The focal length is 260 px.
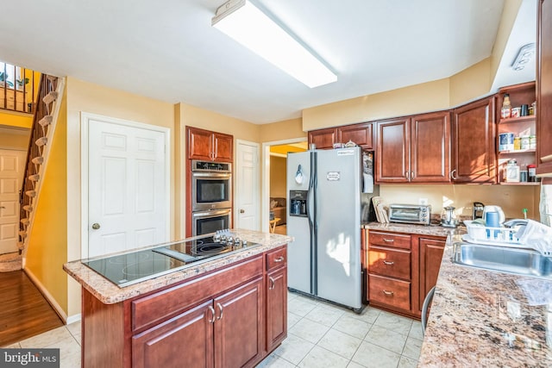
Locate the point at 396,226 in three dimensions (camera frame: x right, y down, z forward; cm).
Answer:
(131, 46, 279)

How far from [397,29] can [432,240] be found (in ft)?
6.21

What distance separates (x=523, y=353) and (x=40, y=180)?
4.41 meters

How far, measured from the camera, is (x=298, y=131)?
13.5 ft

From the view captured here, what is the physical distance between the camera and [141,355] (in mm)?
1189

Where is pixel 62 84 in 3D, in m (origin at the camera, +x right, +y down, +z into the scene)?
(-2.15, -1.01, 2.57)

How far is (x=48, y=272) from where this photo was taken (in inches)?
118

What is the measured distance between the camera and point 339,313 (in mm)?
2764

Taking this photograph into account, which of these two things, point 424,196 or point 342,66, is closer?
point 342,66

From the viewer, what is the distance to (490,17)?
65.6 inches

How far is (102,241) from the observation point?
2736mm

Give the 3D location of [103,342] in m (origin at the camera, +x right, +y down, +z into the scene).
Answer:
(-0.86, 0.80, 1.28)

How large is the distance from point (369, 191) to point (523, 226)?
4.26ft

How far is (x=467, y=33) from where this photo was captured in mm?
1829

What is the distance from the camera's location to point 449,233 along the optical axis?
2354 millimetres

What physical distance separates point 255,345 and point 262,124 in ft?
11.6

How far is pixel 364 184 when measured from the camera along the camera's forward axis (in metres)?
2.85

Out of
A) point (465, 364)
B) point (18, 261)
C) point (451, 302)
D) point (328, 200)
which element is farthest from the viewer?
point (18, 261)

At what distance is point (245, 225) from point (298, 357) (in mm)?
2407

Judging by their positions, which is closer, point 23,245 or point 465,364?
point 465,364

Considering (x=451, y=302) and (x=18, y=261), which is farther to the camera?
(x=18, y=261)

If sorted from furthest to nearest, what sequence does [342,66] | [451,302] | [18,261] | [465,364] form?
1. [18,261]
2. [342,66]
3. [451,302]
4. [465,364]

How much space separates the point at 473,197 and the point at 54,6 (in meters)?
3.91
